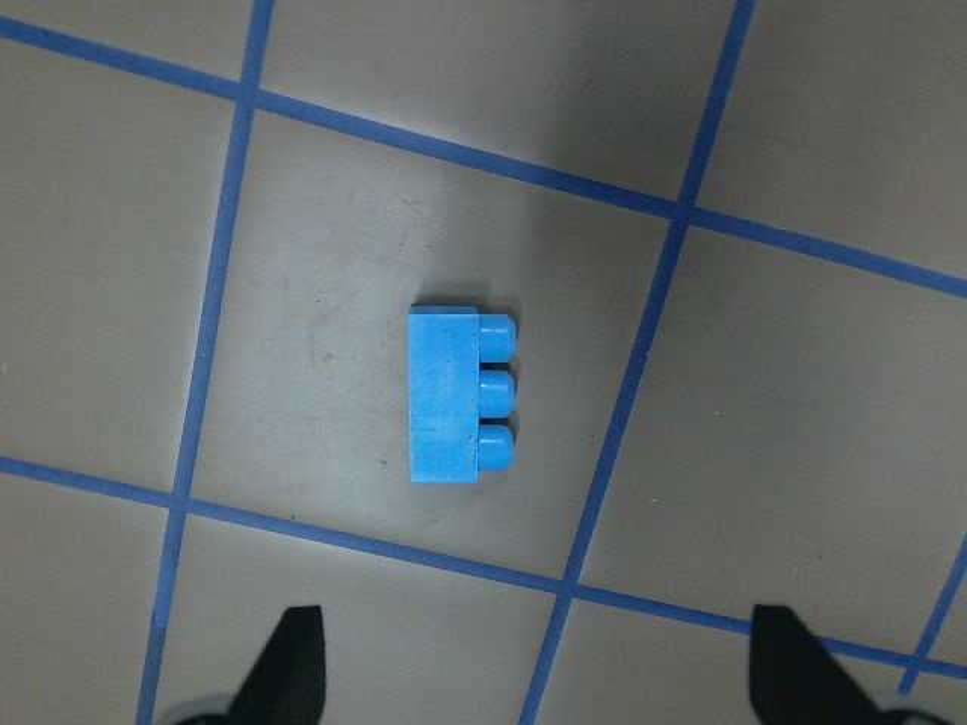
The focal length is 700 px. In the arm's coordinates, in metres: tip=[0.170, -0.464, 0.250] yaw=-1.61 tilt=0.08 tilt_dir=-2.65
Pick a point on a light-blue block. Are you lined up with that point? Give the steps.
Light-blue block: pixel (455, 340)
Spot straight below the gripper: (495, 397)
Offset right in the image ~ -0.020 m
Offset up in the image ~ 0.033 m
Image right, in the arm's axes = (cos(yaw), sin(yaw)) = (cos(-1.61), sin(-1.61)) = (-0.039, -0.999)
Image up, in the arm's axes = (-sin(yaw), cos(yaw)) = (0.999, -0.039)
Move = offset right * image right + offset up * image up = -0.020 * (-0.039, -0.999) + 0.033 * (0.999, -0.039) = (0.034, 0.019) m
Target = tip + move = (0.170, -0.464) + (0.034, 0.019) = (0.204, -0.445) m
Distance to move = sqrt(0.034**2 + 0.019**2) = 0.039 m
Lined up (within 0.02 m)? 0.039 >= 0.02, so no
